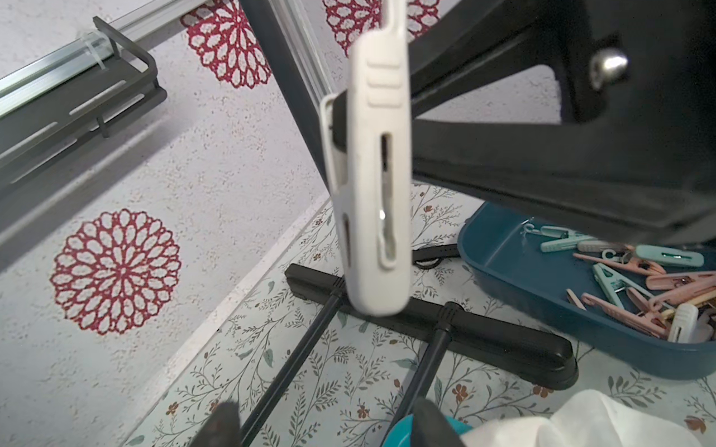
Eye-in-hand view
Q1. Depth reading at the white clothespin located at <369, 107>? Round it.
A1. 8 cm

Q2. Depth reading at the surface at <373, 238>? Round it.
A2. 8 cm

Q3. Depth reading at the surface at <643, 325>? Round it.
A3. 37 cm

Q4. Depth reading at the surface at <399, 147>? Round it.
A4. 8 cm

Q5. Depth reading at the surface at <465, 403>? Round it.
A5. 38 cm

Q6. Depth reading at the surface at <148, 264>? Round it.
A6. 53 cm

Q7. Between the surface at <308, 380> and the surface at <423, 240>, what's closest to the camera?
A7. The surface at <308, 380>

